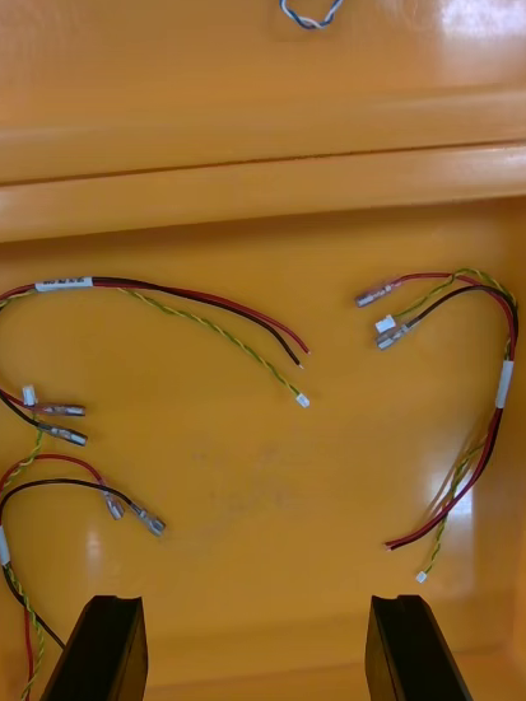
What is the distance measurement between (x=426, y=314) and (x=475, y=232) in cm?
4.1

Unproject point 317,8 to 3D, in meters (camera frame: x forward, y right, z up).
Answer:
(0.188, 0.020, 0.126)

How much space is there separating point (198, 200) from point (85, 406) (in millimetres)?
126

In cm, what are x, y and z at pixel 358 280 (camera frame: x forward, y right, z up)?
(22.3, 4.2, 3.1)

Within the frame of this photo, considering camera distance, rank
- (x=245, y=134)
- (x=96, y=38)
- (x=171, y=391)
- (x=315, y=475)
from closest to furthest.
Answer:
1. (x=245, y=134)
2. (x=96, y=38)
3. (x=171, y=391)
4. (x=315, y=475)

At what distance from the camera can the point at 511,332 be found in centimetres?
23.5

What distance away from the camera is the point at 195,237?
211mm

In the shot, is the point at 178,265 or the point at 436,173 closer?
the point at 436,173

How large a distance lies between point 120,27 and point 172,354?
0.418ft

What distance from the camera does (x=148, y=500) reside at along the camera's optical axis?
249mm

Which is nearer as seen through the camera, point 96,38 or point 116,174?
point 116,174

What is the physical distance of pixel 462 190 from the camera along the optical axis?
0.152 m

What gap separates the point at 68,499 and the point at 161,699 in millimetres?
147

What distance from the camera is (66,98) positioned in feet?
0.627

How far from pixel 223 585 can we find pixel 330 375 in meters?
0.134

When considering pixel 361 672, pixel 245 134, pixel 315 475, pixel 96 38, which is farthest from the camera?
pixel 361 672

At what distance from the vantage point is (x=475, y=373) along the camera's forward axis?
243 mm

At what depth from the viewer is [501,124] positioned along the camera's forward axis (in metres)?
0.147

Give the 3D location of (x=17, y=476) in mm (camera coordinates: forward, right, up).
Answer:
(237, -118, -61)

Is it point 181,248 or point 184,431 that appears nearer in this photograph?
point 181,248

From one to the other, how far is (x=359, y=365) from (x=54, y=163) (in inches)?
6.03

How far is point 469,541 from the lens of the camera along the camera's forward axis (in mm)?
277

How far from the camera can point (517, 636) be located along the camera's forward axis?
298mm
